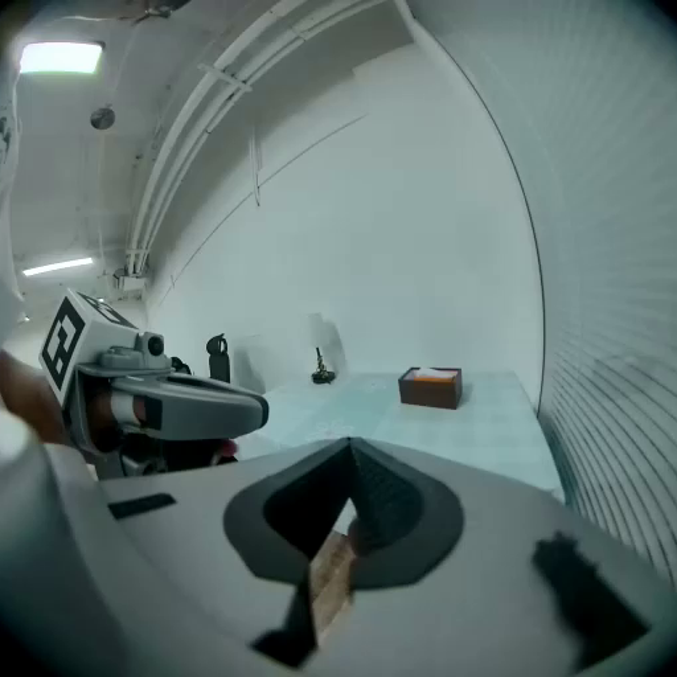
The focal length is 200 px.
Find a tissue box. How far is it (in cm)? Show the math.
Pixel: (431, 386)
Endpoints: (399, 388), (462, 388)
Span in pixels = 462 − 399 = 63 px
True span ≈ 20.9 cm
Depth = focal length × true span ÷ span in pixels = 200 × 20.9 ÷ 63 = 66.3 cm
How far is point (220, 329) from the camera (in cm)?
173.5
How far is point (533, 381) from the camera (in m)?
0.695
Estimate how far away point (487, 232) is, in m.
0.677
